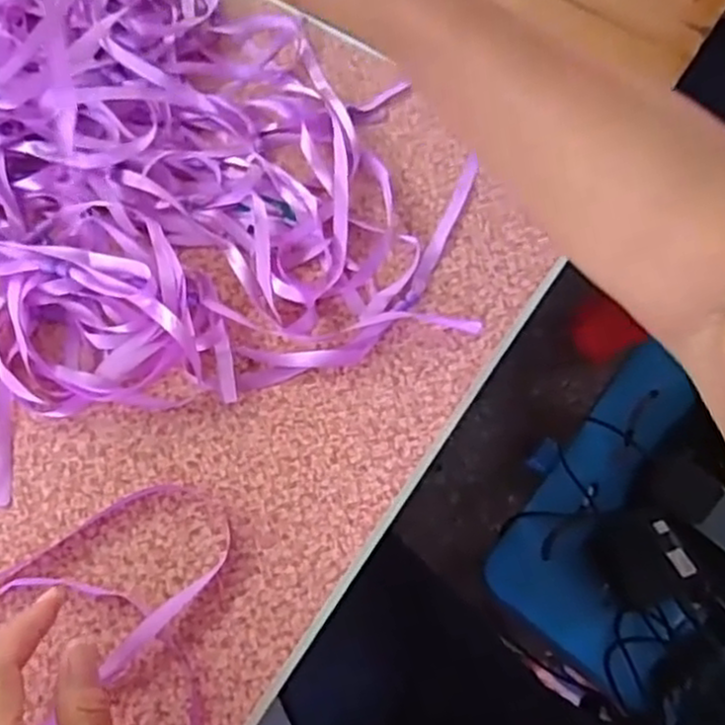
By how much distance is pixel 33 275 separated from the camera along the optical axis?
17.34 inches

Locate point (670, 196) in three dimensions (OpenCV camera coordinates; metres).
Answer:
(0.121, -0.067, 0.312)

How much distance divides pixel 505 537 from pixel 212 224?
47.0 centimetres

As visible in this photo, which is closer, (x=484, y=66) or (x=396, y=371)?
(x=484, y=66)

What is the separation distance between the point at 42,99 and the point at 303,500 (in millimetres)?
319

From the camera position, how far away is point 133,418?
429mm

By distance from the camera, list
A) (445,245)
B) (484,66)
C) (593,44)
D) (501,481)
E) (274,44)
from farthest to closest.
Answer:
(501,481)
(593,44)
(274,44)
(445,245)
(484,66)

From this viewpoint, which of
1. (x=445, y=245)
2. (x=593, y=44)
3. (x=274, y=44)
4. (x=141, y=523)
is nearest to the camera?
(x=141, y=523)

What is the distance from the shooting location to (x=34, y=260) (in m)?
0.446

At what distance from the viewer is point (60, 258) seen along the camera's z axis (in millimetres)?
444

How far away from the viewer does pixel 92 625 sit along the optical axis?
38.0 centimetres

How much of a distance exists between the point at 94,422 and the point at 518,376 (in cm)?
93.8

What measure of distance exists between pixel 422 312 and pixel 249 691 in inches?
9.76

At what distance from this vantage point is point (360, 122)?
54.0cm

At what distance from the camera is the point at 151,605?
38.6cm

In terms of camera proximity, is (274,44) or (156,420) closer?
(156,420)

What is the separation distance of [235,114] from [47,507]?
0.301 meters

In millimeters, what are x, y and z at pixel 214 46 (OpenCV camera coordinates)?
(-117, -247, 554)

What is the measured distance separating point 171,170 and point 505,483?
0.850 m

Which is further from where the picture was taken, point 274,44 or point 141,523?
point 274,44

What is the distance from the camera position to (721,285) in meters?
0.325

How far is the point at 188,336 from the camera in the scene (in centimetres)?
42.5

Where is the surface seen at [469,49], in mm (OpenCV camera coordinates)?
(42, -129, 307)
